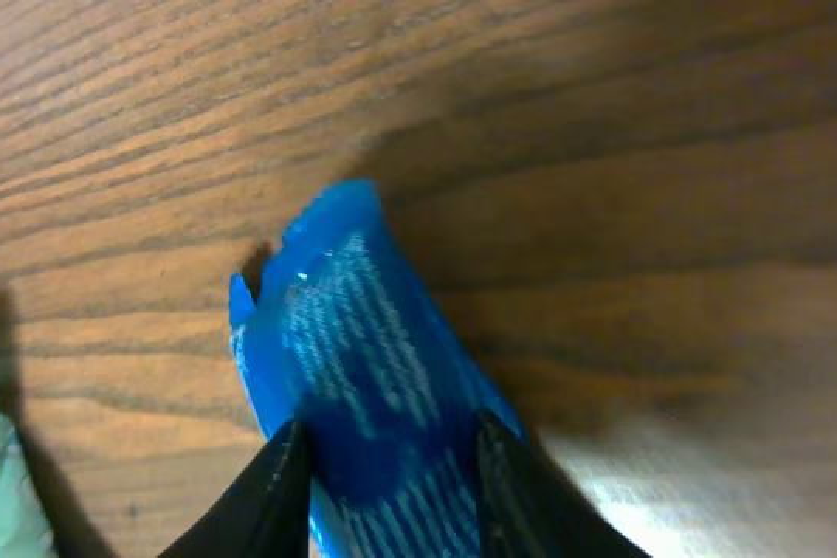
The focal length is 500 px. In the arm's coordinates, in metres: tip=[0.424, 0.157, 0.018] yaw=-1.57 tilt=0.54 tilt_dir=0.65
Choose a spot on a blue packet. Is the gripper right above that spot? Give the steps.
Blue packet: pixel (355, 365)
Going straight down, the gripper lands at: (375, 461)
Offset right in the image ≈ -0.001 m
Offset up in the image ≈ 0.019 m
Image right, in the arm's axes = (cos(yaw), sin(yaw)) = (cos(-1.57), sin(-1.57)) = (0.001, -1.000)
Image up, in the arm's axes = (-sin(yaw), cos(yaw)) = (1.000, 0.001)
Move = offset right × image right + offset up × image up = -0.001 × (0.001, -1.000) + 0.019 × (1.000, 0.001) = (0.019, 0.001) m
Target = tip + move = (0.424, 0.157) + (0.019, 0.001) = (0.443, 0.158) m
Length of the move = √(0.019² + 0.001²) = 0.019 m
Lined up (within 0.02 m)? 0.019 < 0.02, so yes
